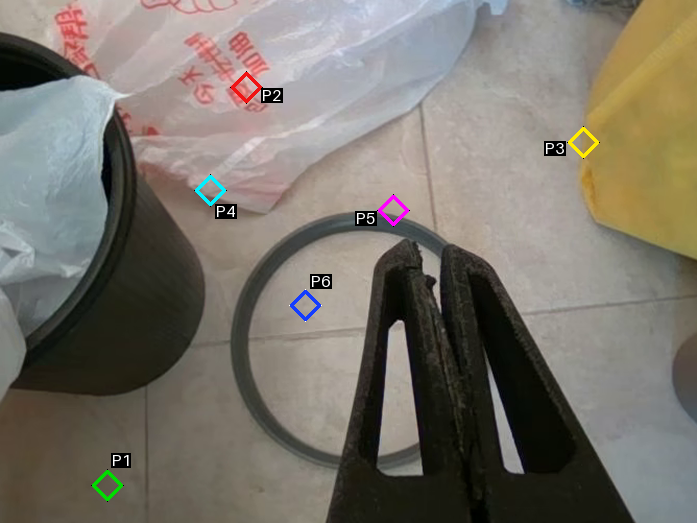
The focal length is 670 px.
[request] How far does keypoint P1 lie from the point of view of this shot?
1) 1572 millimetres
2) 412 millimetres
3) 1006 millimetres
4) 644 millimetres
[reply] 4) 644 millimetres
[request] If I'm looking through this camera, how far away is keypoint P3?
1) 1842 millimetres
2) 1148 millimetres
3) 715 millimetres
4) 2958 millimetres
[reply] 3) 715 millimetres
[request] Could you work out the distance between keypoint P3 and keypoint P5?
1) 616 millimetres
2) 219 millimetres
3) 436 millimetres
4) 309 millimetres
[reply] 2) 219 millimetres
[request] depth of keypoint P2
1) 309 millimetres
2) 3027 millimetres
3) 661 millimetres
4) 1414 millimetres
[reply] 3) 661 millimetres
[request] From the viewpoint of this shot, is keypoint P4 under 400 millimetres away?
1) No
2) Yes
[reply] 1) No
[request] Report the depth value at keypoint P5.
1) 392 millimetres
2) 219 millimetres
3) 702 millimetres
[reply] 3) 702 millimetres
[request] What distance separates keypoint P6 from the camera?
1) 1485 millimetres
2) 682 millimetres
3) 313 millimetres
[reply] 2) 682 millimetres
